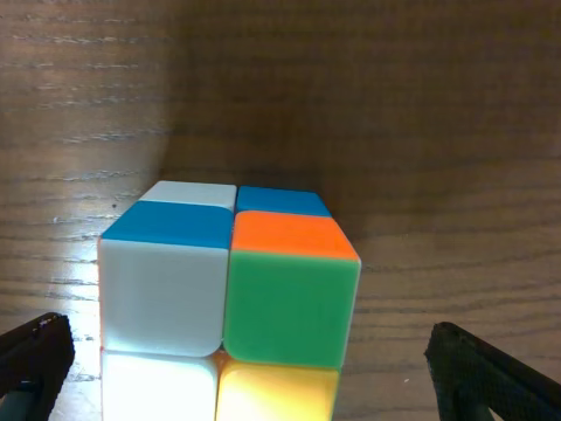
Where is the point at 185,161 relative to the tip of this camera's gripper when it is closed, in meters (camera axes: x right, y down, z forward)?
(-0.021, -0.049, 0.020)

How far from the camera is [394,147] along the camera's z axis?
11.8cm

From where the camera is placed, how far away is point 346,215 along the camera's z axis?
0.403 ft

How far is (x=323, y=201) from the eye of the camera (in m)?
0.121

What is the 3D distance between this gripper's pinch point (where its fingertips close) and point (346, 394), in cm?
6.7

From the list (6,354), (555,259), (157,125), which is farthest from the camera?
(555,259)

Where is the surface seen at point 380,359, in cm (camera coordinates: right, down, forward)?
(3.5, 5.3, 13.9)

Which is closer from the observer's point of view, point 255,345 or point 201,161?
point 255,345

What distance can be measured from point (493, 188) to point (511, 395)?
70 mm

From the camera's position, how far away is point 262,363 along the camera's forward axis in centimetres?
7.7

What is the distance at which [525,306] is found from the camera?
0.136 metres

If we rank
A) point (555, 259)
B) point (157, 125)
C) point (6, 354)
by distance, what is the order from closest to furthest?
point (6, 354), point (157, 125), point (555, 259)

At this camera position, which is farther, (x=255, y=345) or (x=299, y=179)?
(x=299, y=179)

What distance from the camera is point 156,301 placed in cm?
7.1

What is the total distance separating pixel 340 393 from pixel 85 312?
0.097 meters

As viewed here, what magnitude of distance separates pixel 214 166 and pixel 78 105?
0.044 m

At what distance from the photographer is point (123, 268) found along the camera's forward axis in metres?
0.069

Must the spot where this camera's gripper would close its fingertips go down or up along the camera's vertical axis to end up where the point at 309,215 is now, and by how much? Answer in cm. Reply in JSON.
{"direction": "up", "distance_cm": 3.3}

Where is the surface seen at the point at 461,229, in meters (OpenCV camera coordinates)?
(0.057, 0.006, 0.126)

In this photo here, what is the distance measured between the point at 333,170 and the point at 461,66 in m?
0.046

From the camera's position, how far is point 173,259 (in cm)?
6.9

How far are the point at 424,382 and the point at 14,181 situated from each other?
157mm

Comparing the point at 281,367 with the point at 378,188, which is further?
the point at 378,188

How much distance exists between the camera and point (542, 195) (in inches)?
4.92

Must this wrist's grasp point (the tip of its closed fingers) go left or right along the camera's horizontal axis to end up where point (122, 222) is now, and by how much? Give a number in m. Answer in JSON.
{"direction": "left", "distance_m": 0.024}

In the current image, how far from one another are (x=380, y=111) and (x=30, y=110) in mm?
104

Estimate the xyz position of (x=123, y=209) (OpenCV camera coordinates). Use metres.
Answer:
(-0.050, 0.000, 0.117)
